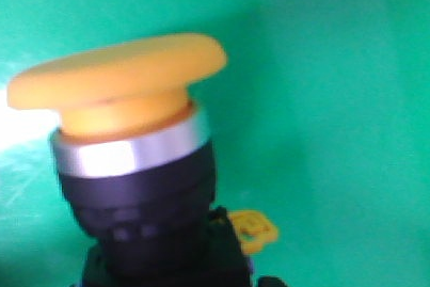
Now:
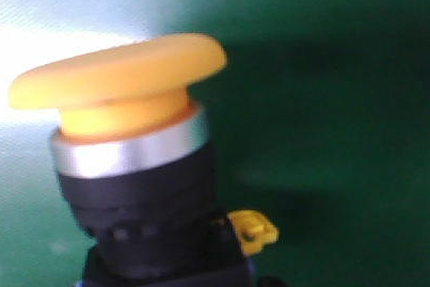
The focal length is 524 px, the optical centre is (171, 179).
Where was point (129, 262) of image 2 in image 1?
moved
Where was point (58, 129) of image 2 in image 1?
moved
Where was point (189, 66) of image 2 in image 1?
moved
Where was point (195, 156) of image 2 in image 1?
moved
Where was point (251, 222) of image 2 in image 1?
moved
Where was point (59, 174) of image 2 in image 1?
moved
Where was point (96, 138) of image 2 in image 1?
moved
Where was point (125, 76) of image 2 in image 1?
moved
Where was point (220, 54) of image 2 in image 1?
moved
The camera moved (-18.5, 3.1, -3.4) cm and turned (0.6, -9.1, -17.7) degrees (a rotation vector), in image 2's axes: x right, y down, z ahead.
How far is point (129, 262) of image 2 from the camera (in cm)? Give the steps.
Same point in image 1: it moved, so can't triangulate
Estimated depth ~ 9.3 cm
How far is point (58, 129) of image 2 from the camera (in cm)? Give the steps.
Same point in image 1: it moved, so can't triangulate
Estimated depth ~ 9.4 cm
